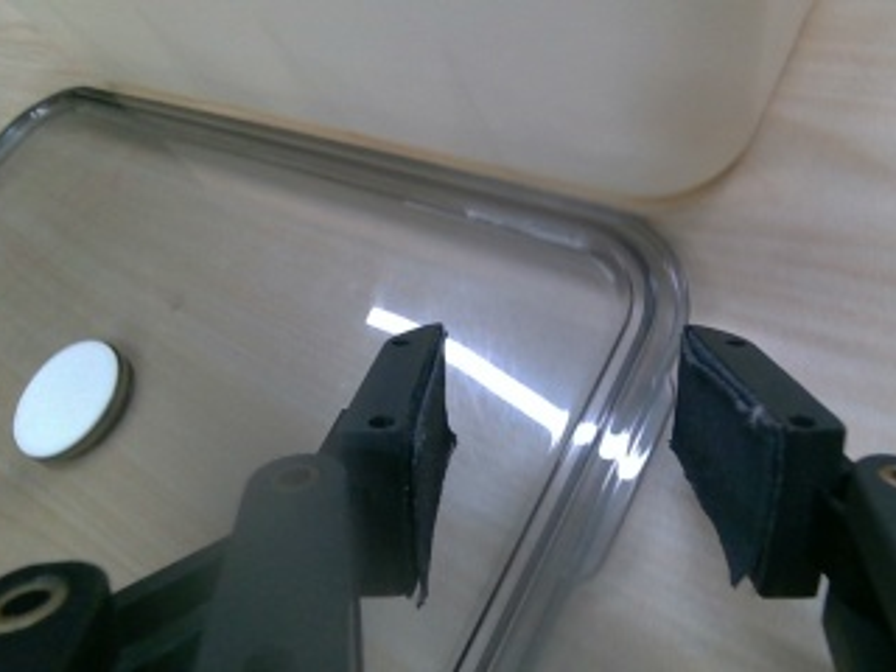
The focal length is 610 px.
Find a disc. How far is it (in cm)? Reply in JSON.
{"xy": [65, 401], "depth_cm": 16.9}
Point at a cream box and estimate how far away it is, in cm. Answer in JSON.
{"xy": [477, 85], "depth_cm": 13.6}
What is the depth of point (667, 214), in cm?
14.9
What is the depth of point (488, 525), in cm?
12.6
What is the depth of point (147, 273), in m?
0.20
